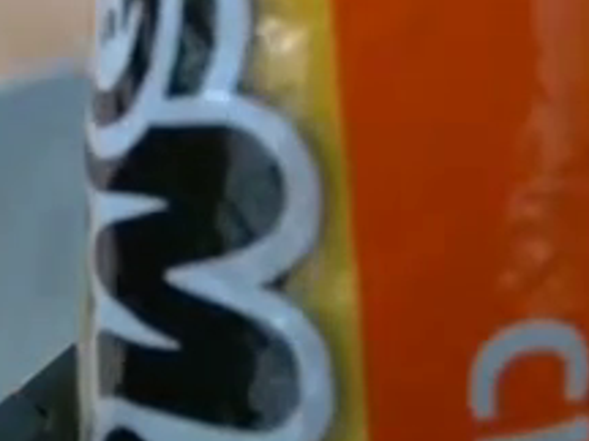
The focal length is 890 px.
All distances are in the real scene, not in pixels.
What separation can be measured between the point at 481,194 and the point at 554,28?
0.01 m

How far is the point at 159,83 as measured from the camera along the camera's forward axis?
0.06 metres

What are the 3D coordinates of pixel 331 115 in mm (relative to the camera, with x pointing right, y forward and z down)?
(2, 53, -6)

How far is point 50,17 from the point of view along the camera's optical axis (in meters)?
0.25

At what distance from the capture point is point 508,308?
55 millimetres

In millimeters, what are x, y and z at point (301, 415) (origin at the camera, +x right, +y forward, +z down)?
(0, 55, 12)

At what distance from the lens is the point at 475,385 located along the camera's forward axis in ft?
0.18

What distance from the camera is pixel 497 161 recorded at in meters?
0.05

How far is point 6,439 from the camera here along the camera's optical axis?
0.07m

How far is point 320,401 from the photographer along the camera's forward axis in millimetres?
55

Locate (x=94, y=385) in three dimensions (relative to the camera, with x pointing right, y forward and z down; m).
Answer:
(-0.014, 0.062, 0.012)

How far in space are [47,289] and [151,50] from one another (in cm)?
20.7

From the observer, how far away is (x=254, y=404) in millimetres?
55

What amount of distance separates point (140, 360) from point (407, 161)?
0.070ft

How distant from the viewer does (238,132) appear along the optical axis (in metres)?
0.05

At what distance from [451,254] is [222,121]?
16mm

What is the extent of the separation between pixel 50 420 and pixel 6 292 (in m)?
0.19
